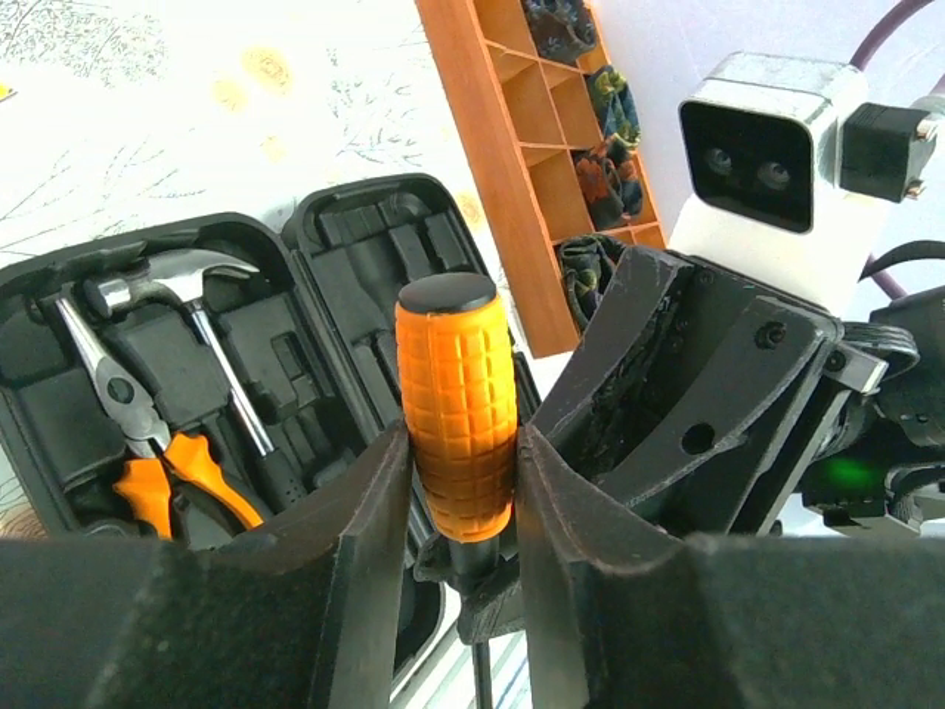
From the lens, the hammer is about 25.9 cm away.
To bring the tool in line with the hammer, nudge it left.
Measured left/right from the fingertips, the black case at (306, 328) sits 8.6 cm left.
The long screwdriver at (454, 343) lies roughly 4.0 cm from the fingertips.
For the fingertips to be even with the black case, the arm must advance 12.8 cm.
